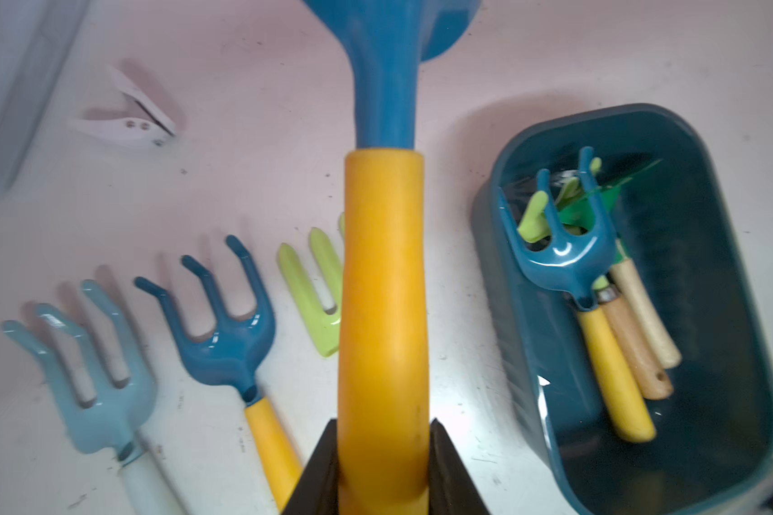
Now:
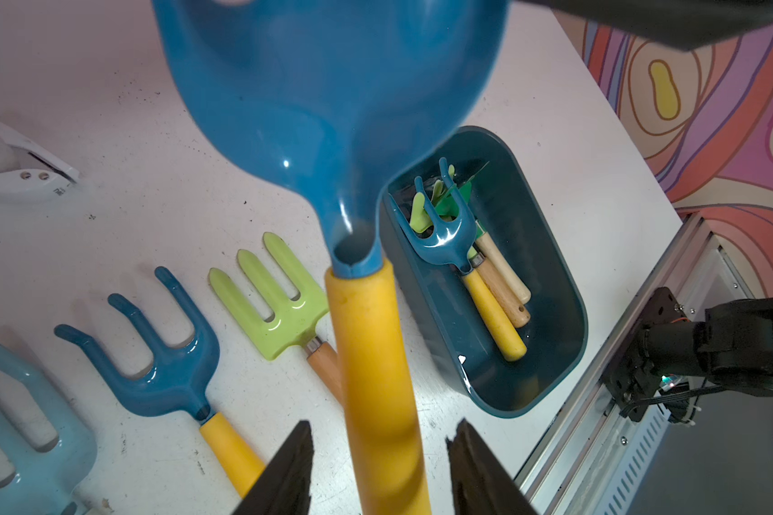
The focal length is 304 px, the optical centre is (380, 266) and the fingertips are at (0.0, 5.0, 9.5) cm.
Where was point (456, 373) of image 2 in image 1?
[539, 427]
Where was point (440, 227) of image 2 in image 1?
[561, 240]
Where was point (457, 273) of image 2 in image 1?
[572, 305]
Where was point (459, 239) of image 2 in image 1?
[585, 261]
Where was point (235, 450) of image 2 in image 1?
[274, 441]
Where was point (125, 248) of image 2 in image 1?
[208, 209]
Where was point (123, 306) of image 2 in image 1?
[195, 268]
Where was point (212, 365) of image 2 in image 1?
[267, 345]
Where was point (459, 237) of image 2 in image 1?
[586, 258]
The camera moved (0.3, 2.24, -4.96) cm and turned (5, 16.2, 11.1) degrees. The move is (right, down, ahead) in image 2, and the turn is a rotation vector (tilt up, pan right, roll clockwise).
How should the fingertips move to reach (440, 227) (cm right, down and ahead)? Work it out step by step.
Same point in image 1: (561, 240)
Lens distortion: small
Corrected for the turn = (561, 240) rotated by (-5, -16.2, -11.1) degrees = (454, 245)
Parallax in y = 245 − 227 = 18 px
Pixels from centre = 245 − 266 = -21 px
Depth = (focal length × move down − pixels from centre × move ahead) ÷ parallax = (304 × 2.24 − (-21) × (-4.96)) ÷ 18 = (680.96 − 104.16) ÷ 18 = 576.8 ÷ 18 = 32.0 cm
Right of the camera ≈ 6.3 cm
Down from the camera ≈ -3.9 cm
From the fingertips = (right, down, depth) − fingertips = (6.3, -3.9, 32.0) − (0.0, 5.0, 9.5) = (6.3, -8.9, 22.5) cm
Between the fingers? no
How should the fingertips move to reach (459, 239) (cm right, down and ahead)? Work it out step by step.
Same point in image 1: (585, 261)
Lens distortion: small
Corrected for the turn = (585, 261) rotated by (-5, -16.2, -11.1) degrees = (476, 260)
Parallax in y = 260 − 239 = 21 px
Pixels from centre = 260 − 266 = -6 px
Depth = (focal length × move down − pixels from centre × move ahead) ÷ parallax = (304 × 2.24 − (-6) × (-4.96)) ÷ 21 = (680.96 − 29.76) ÷ 21 = 651.2 ÷ 21 = 31.0 cm
Right of the camera = (x − centre x) × depth ÷ focal length = (459 − 380) × 31.0 ÷ 304 = 8.1 cm
Down from the camera = (y − centre y) × depth ÷ focal length = (239 − 266) × 31.0 ÷ 304 = -2.8 cm
From the fingertips = (right, down, depth) − fingertips = (8.1, -2.8, 31.0) − (0.0, 5.0, 9.5) = (8.1, -7.8, 21.5) cm
Between the fingers? no
